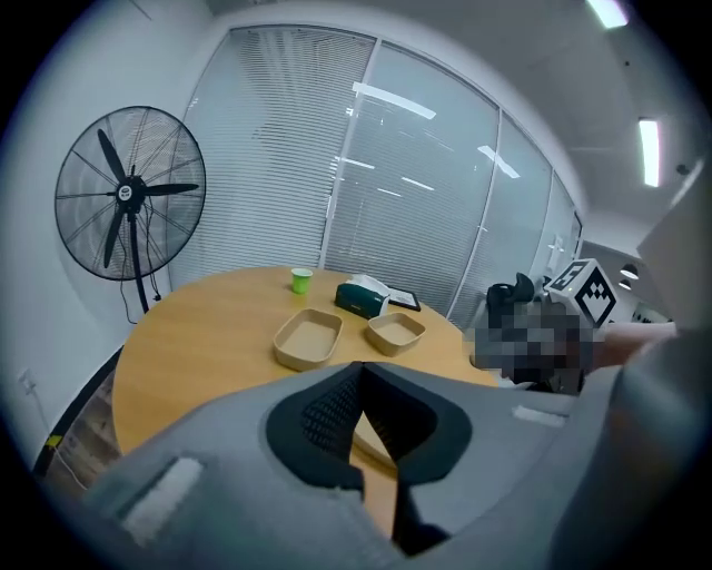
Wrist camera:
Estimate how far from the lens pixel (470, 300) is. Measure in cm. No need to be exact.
About 134 centimetres.

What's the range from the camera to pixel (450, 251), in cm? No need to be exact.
About 113 centimetres.

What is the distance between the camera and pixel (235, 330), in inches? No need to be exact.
About 13 inches.

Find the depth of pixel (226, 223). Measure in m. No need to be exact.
About 0.79 metres.

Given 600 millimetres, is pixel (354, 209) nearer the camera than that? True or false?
False.

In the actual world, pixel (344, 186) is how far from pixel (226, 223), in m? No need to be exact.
About 0.71 metres.

